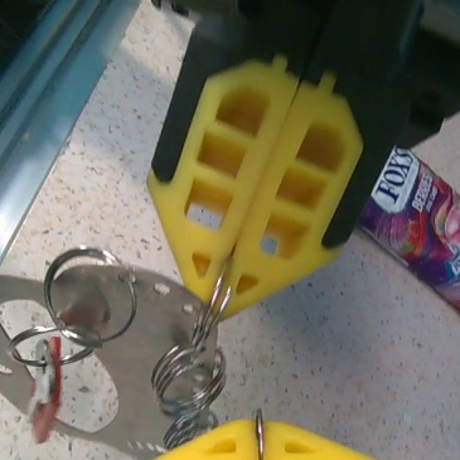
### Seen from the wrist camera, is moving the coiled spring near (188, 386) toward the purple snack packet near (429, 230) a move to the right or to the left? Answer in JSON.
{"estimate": "right"}

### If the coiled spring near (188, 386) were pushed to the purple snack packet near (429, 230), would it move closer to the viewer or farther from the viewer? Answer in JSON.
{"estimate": "farther"}

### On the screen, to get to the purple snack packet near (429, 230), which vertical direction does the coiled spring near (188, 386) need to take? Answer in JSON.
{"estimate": "up"}

